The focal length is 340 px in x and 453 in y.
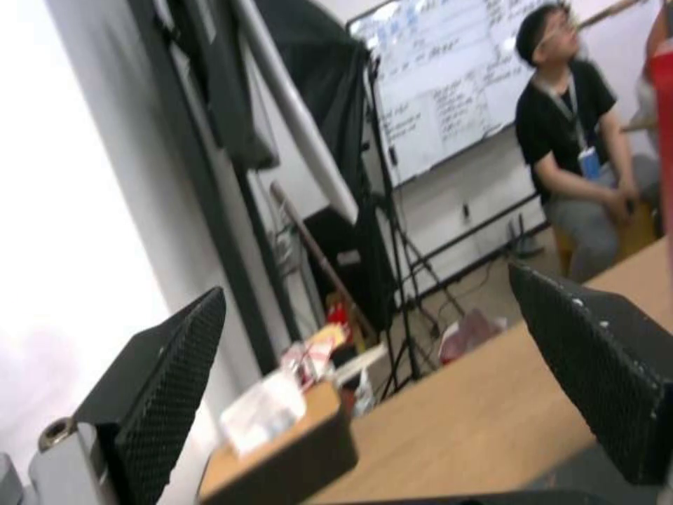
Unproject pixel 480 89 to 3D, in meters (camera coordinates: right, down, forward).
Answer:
(1.007, -0.873, 2.400)

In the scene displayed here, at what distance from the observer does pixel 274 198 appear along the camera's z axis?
8.680 ft

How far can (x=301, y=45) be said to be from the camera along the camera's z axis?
3.586ft

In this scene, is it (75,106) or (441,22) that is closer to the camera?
(75,106)

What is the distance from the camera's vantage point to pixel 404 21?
2.299 metres

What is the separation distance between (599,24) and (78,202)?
3.221m

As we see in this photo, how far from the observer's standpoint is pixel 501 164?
2.736 m

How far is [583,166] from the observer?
68.09 inches

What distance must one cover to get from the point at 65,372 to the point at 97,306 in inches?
4.03

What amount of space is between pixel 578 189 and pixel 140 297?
1.896 metres

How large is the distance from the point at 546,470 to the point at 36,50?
804 mm

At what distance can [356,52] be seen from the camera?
124.1 cm

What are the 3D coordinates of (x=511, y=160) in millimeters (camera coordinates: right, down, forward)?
(1398, -565, 2741)

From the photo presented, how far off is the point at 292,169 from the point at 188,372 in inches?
104.65

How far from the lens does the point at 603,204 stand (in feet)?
5.386

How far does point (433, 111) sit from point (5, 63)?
227.9cm

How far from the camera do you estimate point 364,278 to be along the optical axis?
8.611 feet

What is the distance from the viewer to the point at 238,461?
518mm

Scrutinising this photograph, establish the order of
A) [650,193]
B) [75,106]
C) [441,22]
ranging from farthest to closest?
[441,22], [650,193], [75,106]

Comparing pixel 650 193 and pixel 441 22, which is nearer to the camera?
pixel 650 193

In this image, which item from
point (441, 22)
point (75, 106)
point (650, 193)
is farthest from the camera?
point (441, 22)

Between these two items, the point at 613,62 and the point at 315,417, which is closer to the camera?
the point at 315,417

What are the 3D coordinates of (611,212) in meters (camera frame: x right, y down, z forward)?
(1.324, -0.151, 1.640)
